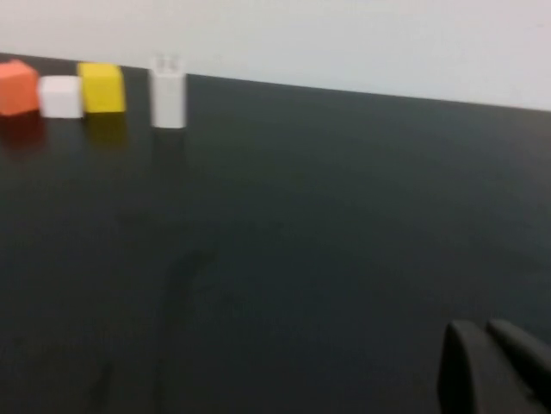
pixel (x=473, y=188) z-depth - 455 millimetres
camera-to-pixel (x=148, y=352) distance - 283 millimetres
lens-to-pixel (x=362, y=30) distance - 576 millimetres
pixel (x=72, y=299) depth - 303 millimetres
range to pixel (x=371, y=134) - 524 millimetres
